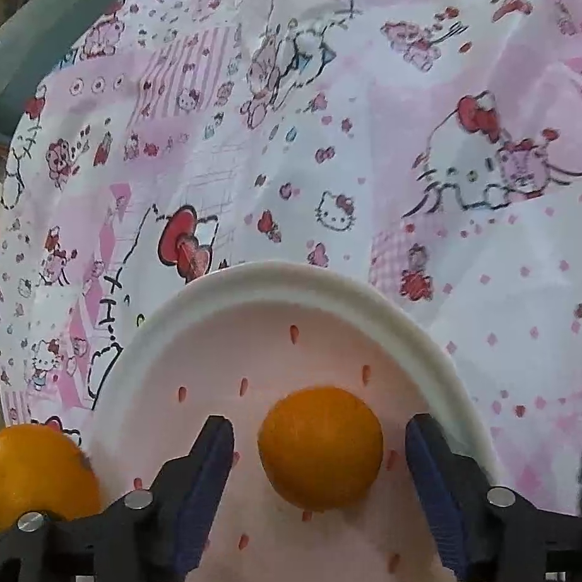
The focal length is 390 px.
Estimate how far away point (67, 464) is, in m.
0.129
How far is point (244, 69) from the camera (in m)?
0.239
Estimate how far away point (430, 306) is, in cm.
14.0
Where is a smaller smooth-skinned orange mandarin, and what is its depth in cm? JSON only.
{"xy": [320, 446], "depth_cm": 11.7}
